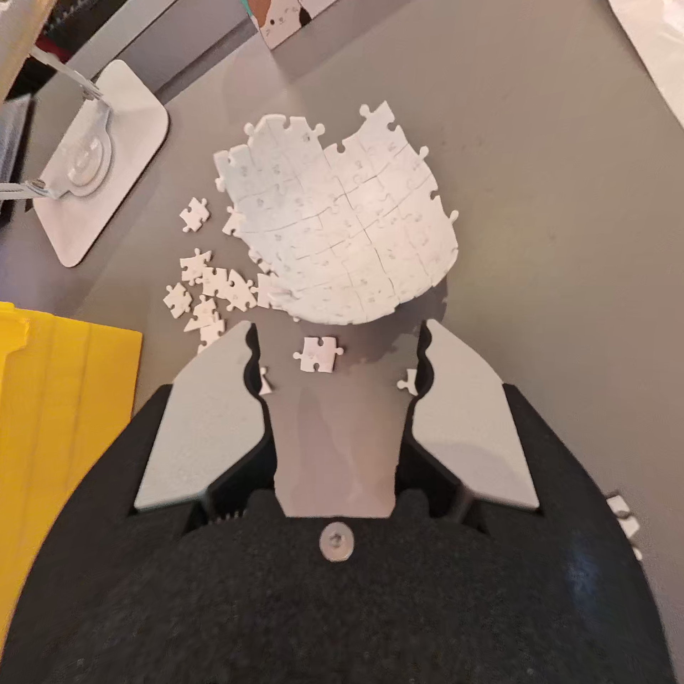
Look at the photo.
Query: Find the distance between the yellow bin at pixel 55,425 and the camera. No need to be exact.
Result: 23 centimeters
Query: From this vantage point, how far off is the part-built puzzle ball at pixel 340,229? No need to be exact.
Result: 21 centimeters
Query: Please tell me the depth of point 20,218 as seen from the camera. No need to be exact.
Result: 41 centimeters
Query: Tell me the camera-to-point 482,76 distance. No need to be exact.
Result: 20 centimeters
